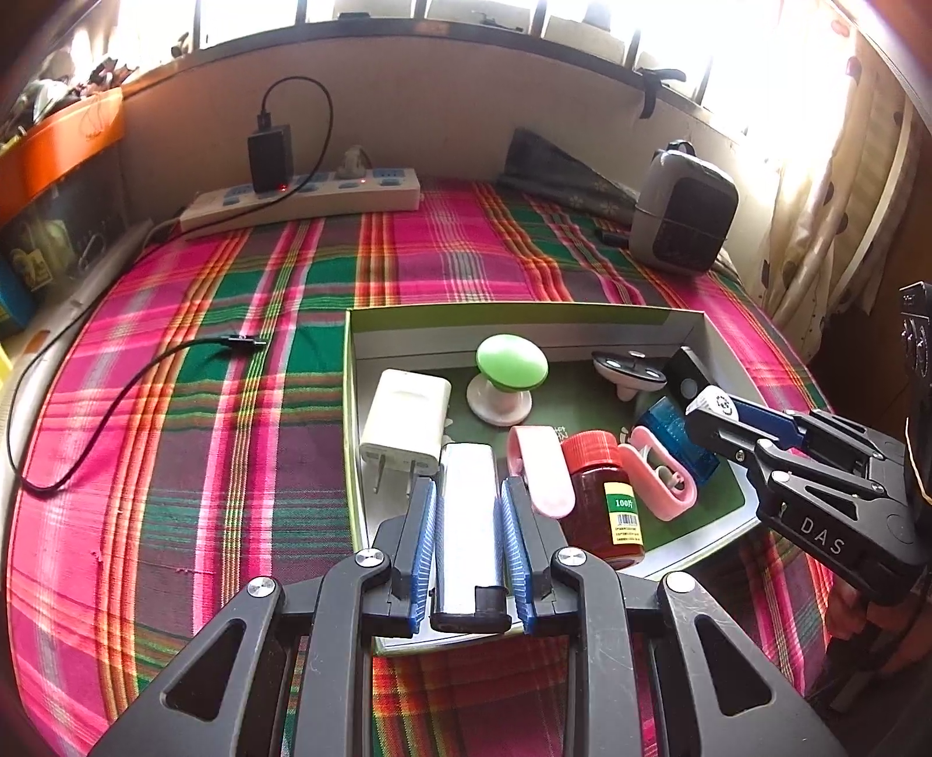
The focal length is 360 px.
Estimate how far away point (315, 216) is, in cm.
30.0
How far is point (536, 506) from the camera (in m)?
0.13
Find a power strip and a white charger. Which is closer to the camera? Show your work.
Power strip: pixel (383, 190), depth ~ 29.9 cm
White charger: pixel (402, 435), depth ~ 14.0 cm
Compare the depths: 14.0 < 29.9
Closer: white charger
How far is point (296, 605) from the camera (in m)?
0.06
